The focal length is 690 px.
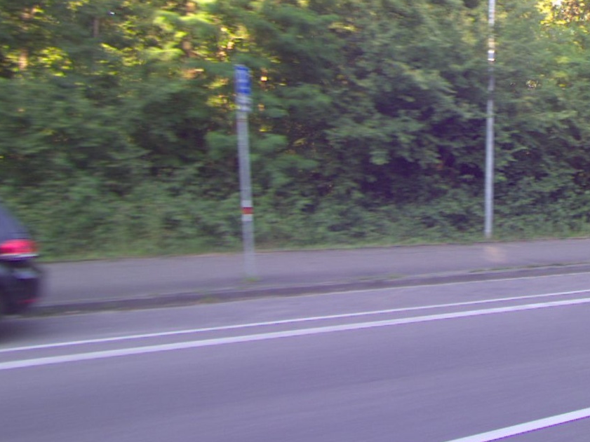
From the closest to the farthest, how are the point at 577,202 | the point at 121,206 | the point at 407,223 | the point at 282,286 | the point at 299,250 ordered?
the point at 282,286 < the point at 299,250 < the point at 121,206 < the point at 407,223 < the point at 577,202

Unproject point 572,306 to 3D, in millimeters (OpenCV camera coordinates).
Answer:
(3483, 1070, 8325)

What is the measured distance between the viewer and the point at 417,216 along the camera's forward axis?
1634 centimetres

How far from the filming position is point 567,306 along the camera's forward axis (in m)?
8.34

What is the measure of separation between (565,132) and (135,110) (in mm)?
10800

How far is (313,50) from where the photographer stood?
1497cm

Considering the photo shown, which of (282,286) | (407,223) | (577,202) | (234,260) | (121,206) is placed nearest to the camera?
(282,286)

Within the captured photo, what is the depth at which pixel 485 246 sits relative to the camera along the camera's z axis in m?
14.8

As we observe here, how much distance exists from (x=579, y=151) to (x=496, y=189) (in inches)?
114

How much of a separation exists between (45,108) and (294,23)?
4880mm

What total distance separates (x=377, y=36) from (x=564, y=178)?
705 centimetres

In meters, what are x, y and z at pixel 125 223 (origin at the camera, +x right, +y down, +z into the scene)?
(-3.17, 0.03, 14.38)

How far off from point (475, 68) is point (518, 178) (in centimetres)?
341

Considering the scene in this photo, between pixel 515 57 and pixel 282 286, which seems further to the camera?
pixel 515 57

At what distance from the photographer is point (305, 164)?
16.0m

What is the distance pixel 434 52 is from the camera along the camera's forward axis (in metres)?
15.3

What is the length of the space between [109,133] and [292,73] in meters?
4.72

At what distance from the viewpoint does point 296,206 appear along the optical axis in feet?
54.2

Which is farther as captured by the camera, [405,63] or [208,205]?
[405,63]

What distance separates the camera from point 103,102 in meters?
14.5

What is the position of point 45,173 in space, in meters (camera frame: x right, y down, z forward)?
(-4.62, -0.91, 14.43)

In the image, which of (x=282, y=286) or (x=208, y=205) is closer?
(x=282, y=286)

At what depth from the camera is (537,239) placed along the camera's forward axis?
1574 cm
